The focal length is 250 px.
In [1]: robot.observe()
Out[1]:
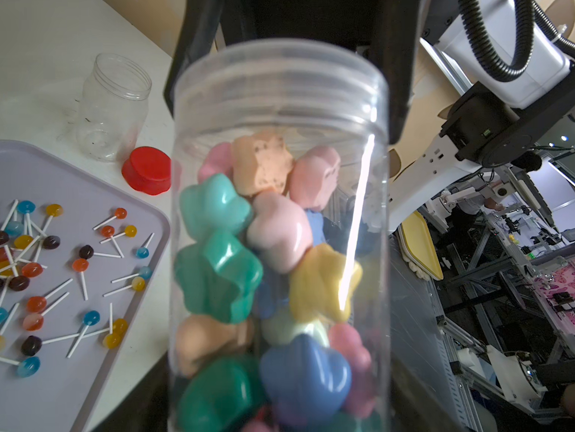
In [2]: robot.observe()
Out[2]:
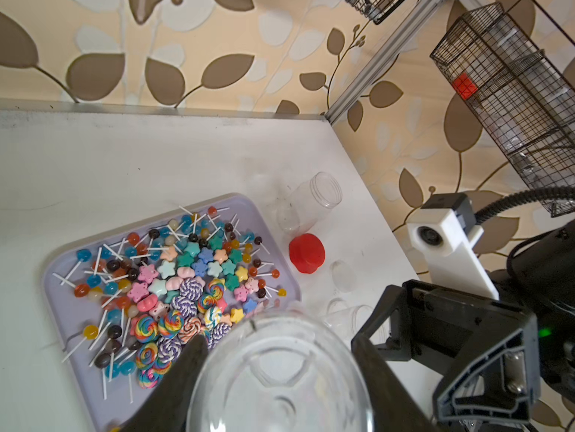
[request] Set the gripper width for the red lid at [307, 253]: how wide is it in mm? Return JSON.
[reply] {"answer_mm": 71}
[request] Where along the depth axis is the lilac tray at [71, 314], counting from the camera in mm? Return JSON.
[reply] {"answer_mm": 283}
